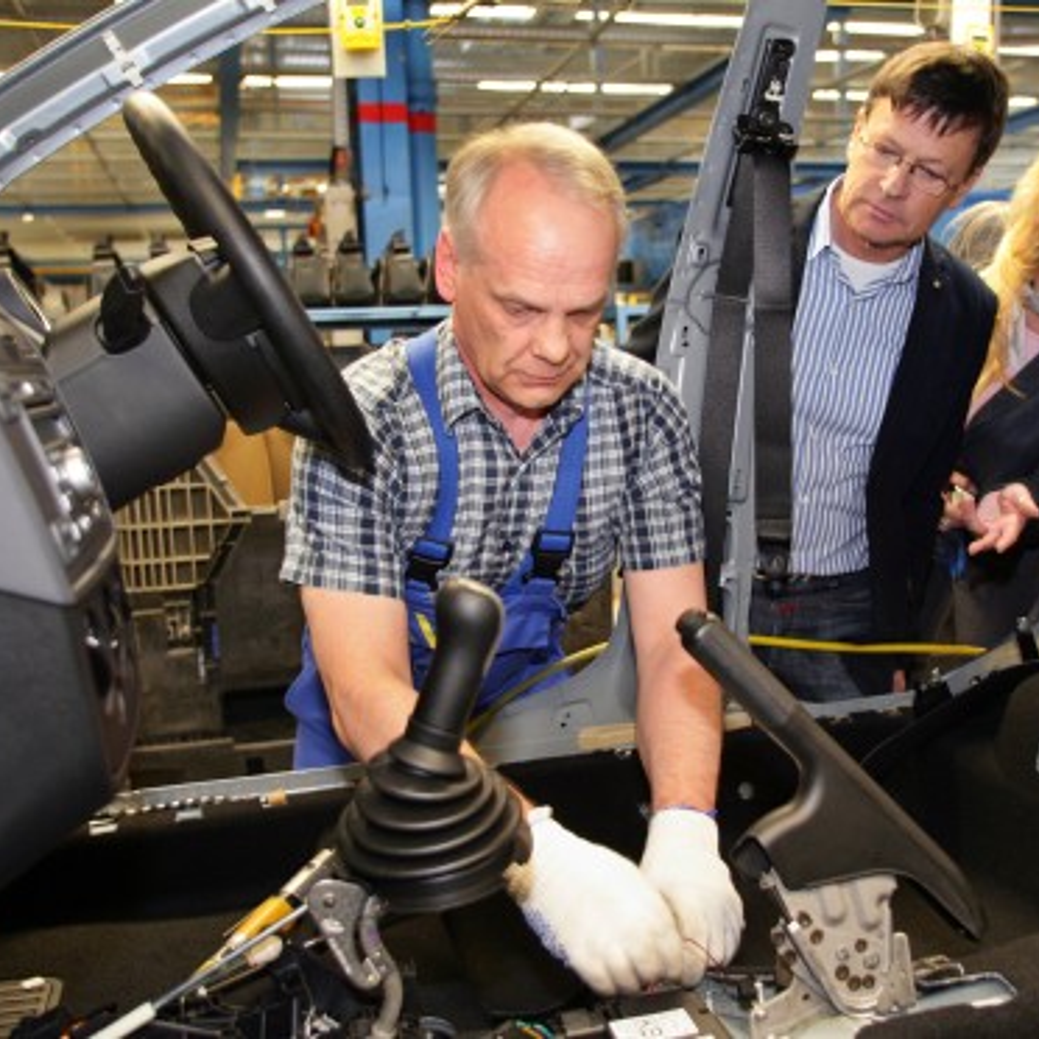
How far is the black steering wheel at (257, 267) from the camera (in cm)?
113.7
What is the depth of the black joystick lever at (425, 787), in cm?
108.1
